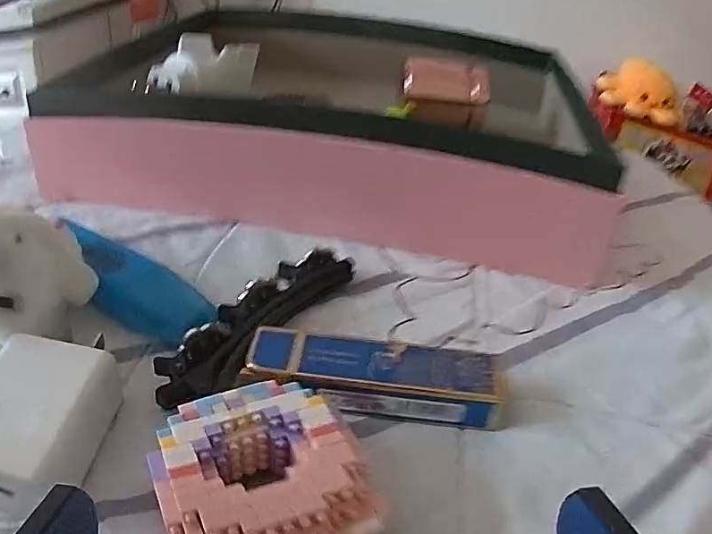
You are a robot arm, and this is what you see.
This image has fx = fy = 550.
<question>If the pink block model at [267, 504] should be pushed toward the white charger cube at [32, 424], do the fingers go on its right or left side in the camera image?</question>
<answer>right</answer>
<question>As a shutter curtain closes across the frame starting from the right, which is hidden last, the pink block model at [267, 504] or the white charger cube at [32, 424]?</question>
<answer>the white charger cube</answer>
